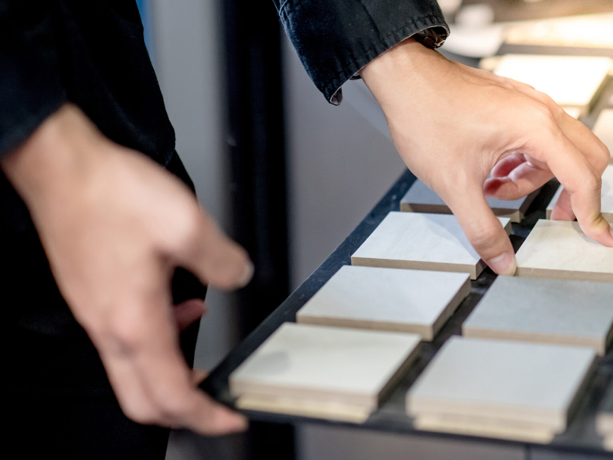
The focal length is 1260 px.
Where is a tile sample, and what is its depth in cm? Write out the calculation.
Position in the image: (323, 371)
Edge pixels: (230, 383), (414, 357)
Span in the image = sqrt((414 - 230)**2 + (383 - 357)**2) = 186 px
Physical span ~ 10.6 cm
Depth = focal length * physical span / span in the image = 1260 * 10.6 / 186 = 71.8 cm
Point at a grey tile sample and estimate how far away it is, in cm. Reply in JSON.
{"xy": [549, 311], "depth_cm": 76.4}
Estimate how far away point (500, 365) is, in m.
0.71
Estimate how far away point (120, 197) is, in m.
0.64
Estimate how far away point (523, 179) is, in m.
0.91
